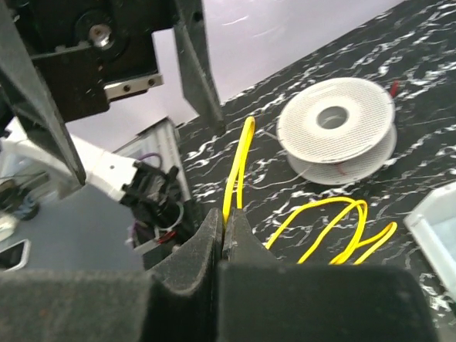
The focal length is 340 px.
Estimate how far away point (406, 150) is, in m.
0.566
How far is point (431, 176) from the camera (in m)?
0.522
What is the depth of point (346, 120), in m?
0.575
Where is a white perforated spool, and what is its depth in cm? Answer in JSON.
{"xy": [331, 174], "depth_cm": 59.4}
